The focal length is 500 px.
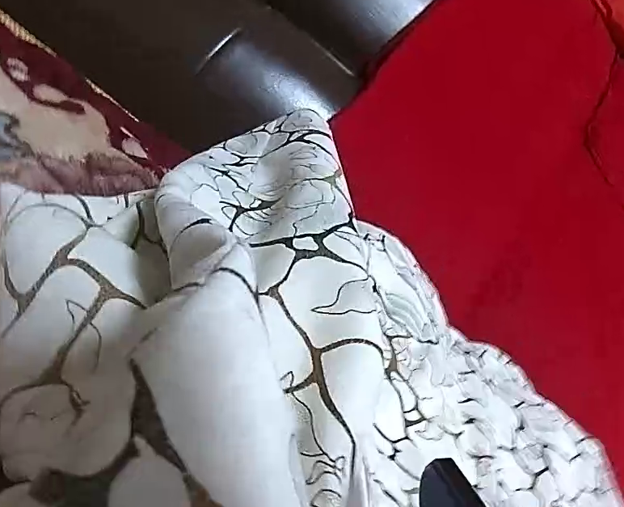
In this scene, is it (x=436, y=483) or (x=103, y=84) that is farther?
(x=103, y=84)

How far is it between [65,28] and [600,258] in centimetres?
56.6

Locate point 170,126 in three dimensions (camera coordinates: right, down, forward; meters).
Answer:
(-0.108, -0.102, 0.372)

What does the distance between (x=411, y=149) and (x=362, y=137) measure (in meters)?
0.04

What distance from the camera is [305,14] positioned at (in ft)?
1.39

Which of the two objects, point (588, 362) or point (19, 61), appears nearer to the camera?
point (19, 61)

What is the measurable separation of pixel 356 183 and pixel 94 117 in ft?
0.69

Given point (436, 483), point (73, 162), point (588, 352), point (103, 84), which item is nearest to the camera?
point (436, 483)

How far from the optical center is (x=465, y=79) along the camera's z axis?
434 millimetres

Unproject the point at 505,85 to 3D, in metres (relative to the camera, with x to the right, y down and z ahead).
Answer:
(0.192, -0.170, 0.448)

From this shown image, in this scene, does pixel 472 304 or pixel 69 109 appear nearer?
pixel 69 109

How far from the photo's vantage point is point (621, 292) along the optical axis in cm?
49.9

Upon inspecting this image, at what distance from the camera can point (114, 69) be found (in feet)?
1.17

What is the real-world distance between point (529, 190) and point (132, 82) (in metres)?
0.37

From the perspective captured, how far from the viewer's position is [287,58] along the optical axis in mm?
400

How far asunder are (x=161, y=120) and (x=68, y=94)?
8.9 centimetres

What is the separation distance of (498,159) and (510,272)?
10.7 centimetres

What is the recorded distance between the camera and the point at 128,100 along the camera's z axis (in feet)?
1.19

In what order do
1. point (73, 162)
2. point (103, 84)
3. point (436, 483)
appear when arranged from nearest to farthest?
point (436, 483)
point (73, 162)
point (103, 84)

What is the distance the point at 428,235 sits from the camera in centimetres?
43.0

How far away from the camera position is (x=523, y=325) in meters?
0.46

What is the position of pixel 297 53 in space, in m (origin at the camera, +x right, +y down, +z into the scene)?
(-0.009, -0.173, 0.406)

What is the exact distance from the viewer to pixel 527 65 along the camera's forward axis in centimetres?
45.7
